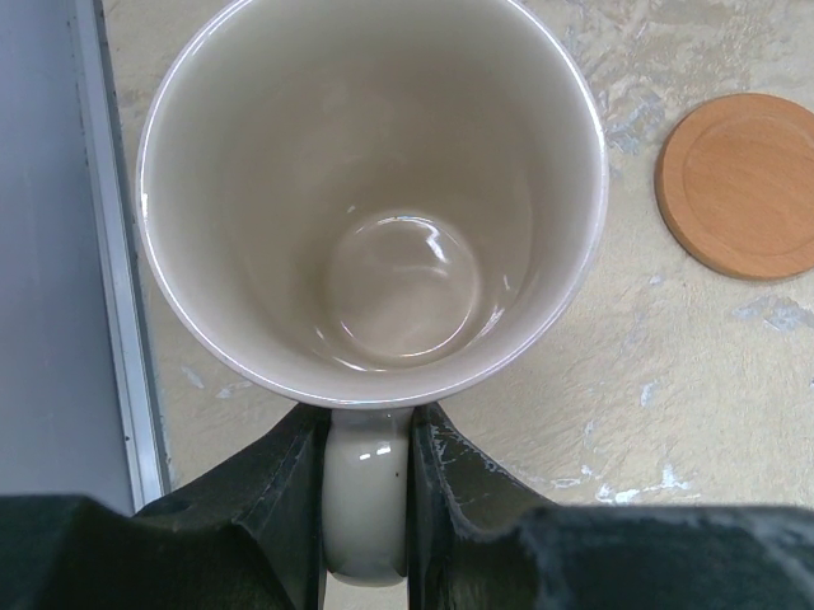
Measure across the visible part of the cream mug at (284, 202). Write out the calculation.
Actual span ≈ 8.8 cm
Opposite edges: (148, 119), (525, 349)
Span in pixels = √((525 - 148)² + (349 - 119)²) = 442 px
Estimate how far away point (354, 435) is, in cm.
11.7
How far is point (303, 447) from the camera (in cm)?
10.0
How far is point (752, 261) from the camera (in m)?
0.245
